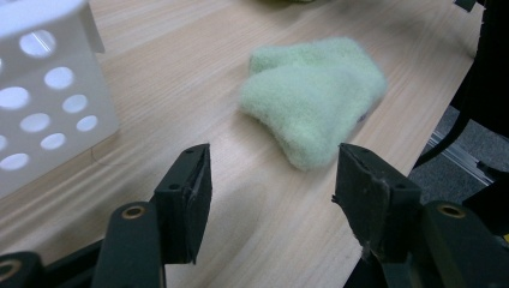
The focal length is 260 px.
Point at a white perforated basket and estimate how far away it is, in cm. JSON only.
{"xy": [57, 111], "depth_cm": 10.0}
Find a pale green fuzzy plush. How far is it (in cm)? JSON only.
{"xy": [315, 85], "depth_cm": 15.3}
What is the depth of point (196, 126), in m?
0.154
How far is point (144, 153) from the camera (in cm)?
14.0
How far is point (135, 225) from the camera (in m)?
0.062
